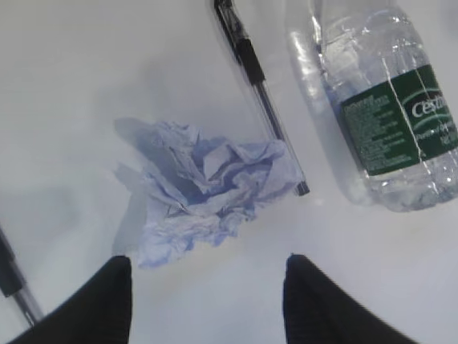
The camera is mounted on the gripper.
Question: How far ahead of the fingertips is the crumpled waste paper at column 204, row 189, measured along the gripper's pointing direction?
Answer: 0.114 meters

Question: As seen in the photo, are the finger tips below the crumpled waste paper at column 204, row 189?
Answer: yes

